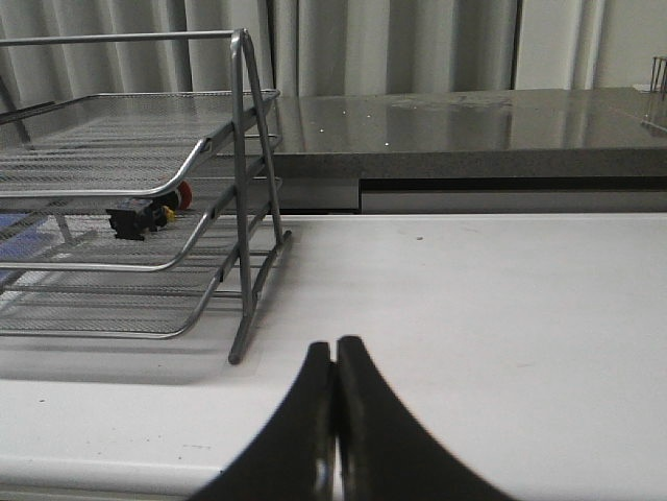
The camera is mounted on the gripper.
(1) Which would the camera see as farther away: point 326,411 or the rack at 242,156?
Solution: rack at 242,156
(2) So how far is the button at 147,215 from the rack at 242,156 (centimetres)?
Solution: 10
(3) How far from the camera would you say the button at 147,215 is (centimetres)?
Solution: 45
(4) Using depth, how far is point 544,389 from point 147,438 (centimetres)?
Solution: 30
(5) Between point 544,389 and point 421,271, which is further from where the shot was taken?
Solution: point 421,271
